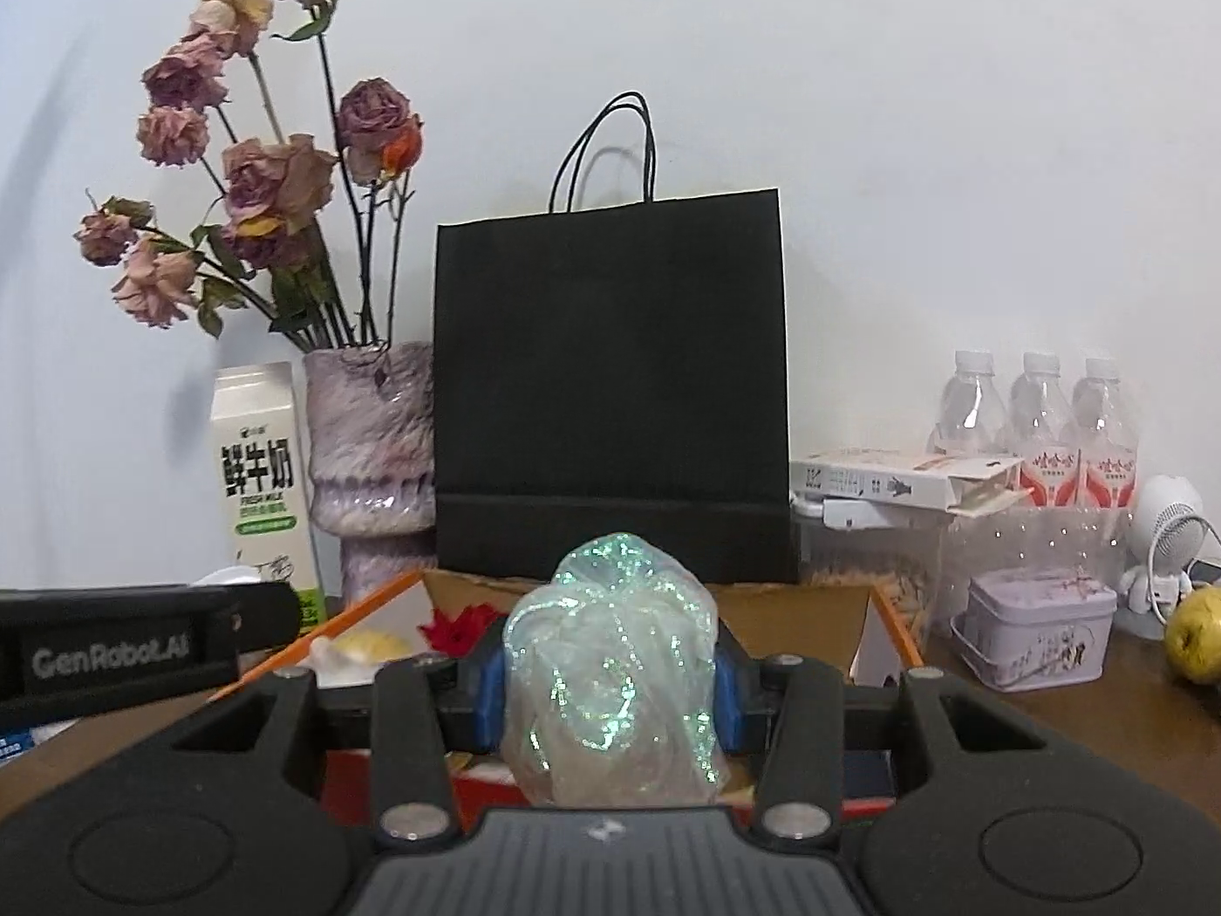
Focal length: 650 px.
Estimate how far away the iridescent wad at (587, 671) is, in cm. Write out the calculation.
Real span ≈ 3.8 cm
Edges: (507, 673), (716, 669)
Apparent span = √((716 − 507)² + (673 − 669)²) = 209 px
Depth = focal length × real span / apparent span = 650 × 3.8 / 209 = 11.8 cm
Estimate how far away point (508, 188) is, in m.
0.54
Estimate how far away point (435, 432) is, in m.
0.47
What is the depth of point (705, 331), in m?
0.40
